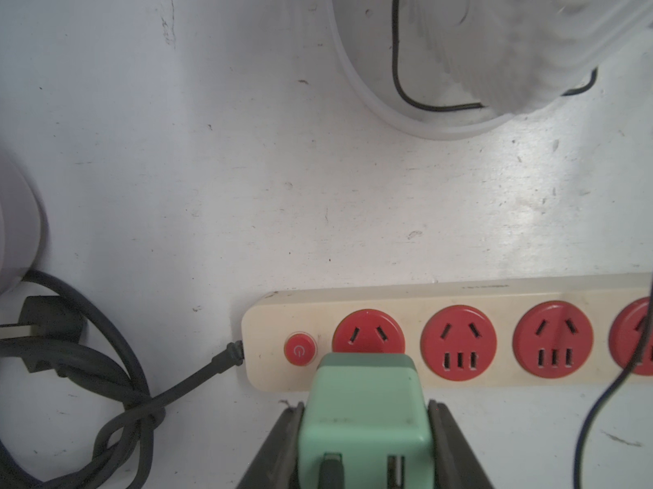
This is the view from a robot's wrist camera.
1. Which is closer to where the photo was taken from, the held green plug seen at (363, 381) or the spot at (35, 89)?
The held green plug seen at (363, 381)
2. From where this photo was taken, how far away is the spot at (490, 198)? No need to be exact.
153 millimeters
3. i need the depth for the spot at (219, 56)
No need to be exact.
160 millimeters
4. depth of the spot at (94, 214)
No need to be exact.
178 millimeters
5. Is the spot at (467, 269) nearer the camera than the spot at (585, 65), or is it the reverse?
The spot at (585, 65)
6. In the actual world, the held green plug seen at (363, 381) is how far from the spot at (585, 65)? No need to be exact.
102 millimeters
